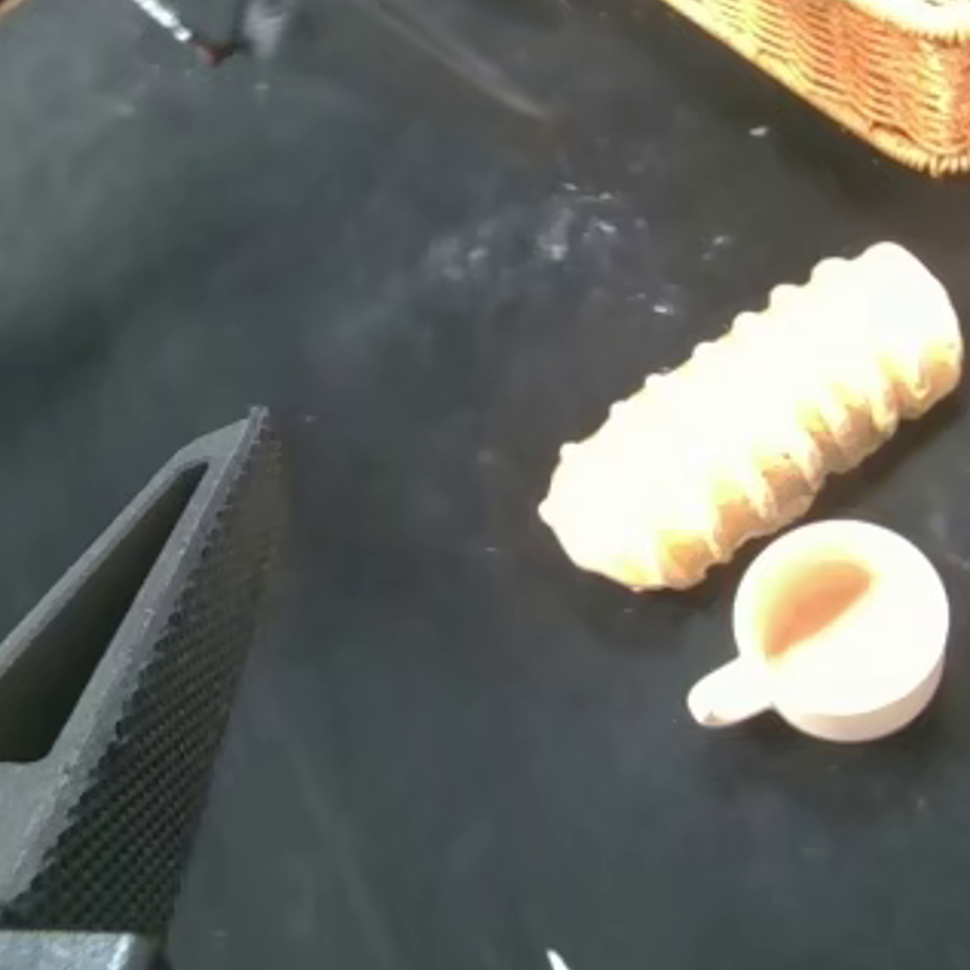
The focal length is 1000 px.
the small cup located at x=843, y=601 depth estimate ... 29.6 centimetres
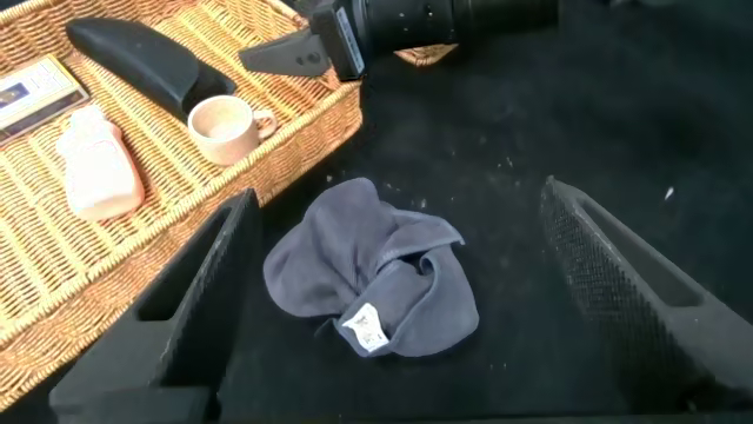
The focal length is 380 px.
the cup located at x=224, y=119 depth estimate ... 34.9 centimetres
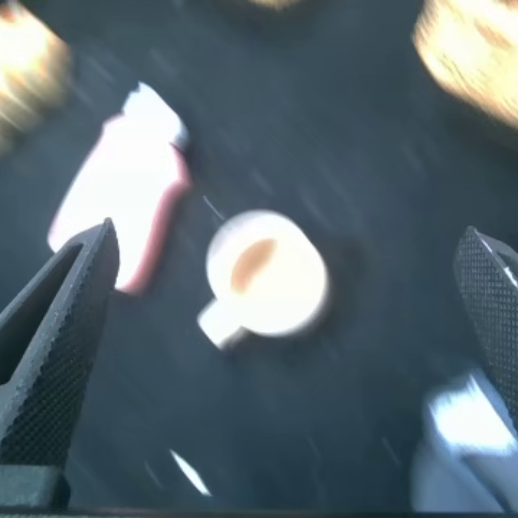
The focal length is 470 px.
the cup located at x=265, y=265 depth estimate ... 25.1 centimetres
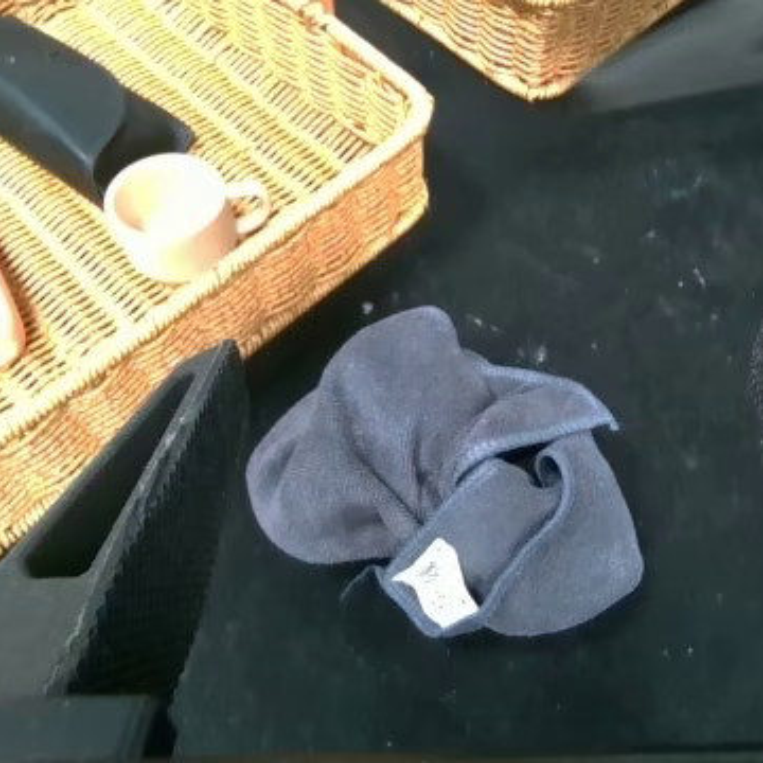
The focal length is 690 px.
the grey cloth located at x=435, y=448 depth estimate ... 25.9 centimetres
